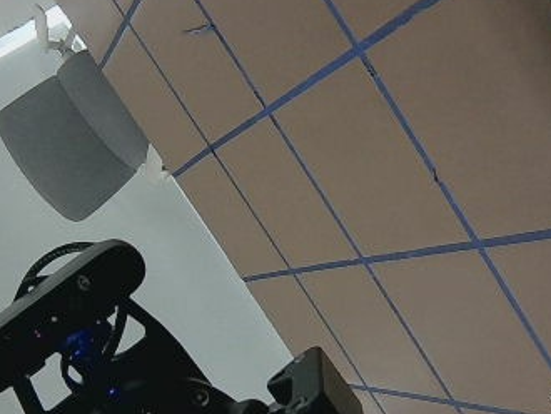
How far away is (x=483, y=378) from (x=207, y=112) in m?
0.545

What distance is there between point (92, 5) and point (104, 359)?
1.085 meters

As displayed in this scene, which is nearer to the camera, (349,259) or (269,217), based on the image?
(349,259)

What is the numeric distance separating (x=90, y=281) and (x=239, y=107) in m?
0.799

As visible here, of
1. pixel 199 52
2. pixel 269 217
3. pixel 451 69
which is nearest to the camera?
pixel 451 69

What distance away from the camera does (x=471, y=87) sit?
72.2 cm

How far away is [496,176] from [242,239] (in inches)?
26.30

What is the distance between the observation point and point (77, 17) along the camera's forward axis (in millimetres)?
1384

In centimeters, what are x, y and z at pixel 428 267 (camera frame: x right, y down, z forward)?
(18.2, 7.4, 94.7)

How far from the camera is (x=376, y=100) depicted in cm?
83.9

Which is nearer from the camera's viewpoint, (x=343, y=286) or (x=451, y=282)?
(x=451, y=282)

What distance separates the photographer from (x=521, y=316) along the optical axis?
2.811 ft

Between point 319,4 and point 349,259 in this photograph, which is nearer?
point 319,4

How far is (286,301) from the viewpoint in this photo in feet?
4.524

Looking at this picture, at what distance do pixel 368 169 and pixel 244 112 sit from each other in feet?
0.780

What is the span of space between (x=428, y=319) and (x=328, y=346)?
35.6cm

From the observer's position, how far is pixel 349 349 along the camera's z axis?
1281 mm

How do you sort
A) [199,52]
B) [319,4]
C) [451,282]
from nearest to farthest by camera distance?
[319,4] → [451,282] → [199,52]

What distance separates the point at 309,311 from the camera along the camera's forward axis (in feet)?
4.344

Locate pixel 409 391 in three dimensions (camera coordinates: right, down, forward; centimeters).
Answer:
(20.4, 28.1, 118.8)

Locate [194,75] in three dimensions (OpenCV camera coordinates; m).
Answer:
(-0.119, -0.190, 1.144)

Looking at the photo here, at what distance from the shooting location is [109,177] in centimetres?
214.6

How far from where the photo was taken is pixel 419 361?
110.3cm
